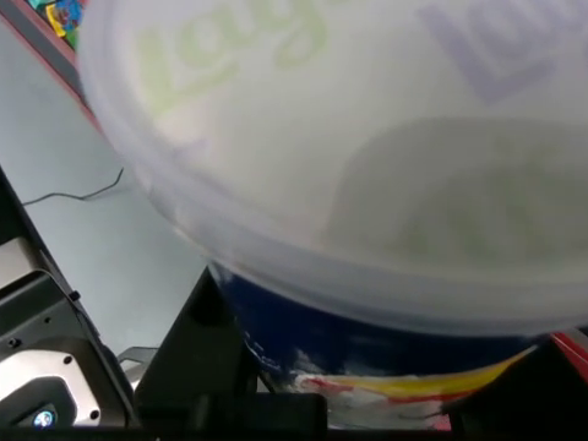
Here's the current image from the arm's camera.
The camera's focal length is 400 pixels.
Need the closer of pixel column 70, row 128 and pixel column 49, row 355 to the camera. It looks like pixel column 49, row 355 is nearer.
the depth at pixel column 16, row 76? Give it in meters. 1.68 m, roughly.
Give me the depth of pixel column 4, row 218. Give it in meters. Maybe 0.44 m.
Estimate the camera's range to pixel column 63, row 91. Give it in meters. About 1.61 m.
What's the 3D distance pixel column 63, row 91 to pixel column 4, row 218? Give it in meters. I get 1.42 m.
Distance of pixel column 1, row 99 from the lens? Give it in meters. I'd estimate 1.64 m.
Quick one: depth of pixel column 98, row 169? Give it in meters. About 1.43 m from the camera.
